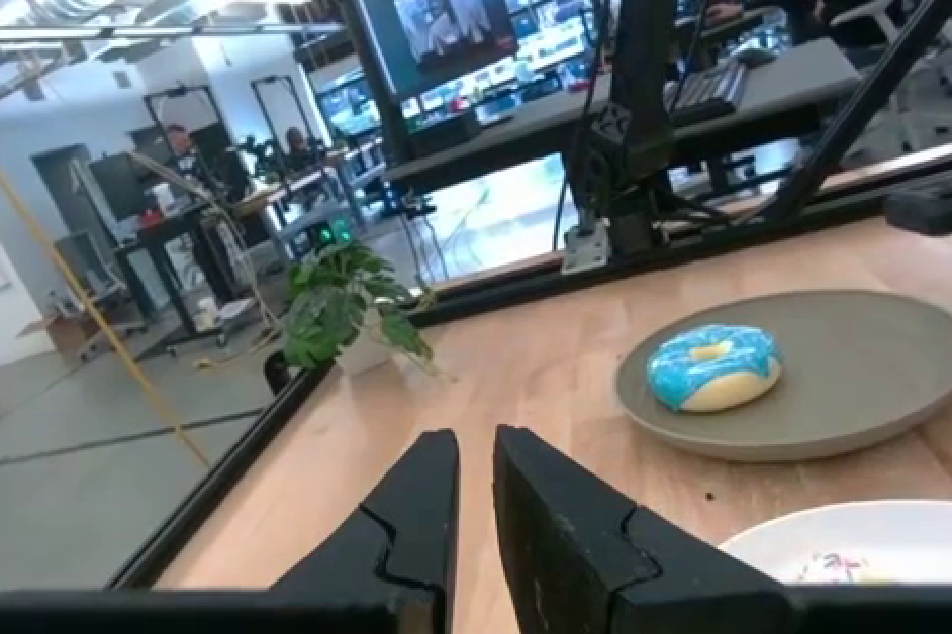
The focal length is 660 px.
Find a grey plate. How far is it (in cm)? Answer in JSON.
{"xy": [876, 350], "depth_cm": 40.1}
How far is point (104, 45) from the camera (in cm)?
417.7
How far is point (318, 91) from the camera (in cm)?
422.4
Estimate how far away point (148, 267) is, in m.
3.968
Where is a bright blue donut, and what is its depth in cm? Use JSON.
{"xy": [678, 374], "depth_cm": 41.6}
